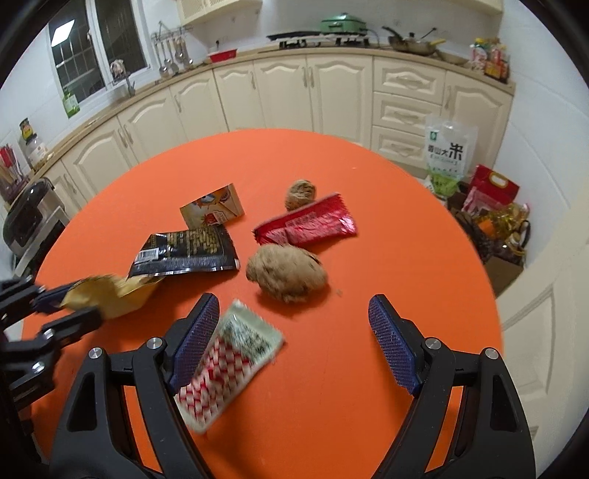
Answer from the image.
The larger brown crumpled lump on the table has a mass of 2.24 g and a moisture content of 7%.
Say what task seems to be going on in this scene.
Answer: Robotic grippers seem to be picking up or clearing wrappers and crumpled lumps from a table.
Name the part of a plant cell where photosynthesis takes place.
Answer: Photosynthesis takes place in the chloroplasts.
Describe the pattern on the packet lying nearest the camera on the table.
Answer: It has a red-and-white checked pattern.
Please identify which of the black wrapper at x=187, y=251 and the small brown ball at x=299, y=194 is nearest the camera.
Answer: The black wrapper
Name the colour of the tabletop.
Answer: The tabletop is orange.
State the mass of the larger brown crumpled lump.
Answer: Its mass is 2.24 g.
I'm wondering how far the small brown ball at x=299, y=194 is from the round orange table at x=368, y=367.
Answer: 132 mm
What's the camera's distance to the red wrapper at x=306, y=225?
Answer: 163 mm
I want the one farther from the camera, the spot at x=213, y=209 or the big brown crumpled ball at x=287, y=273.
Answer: The spot at x=213, y=209
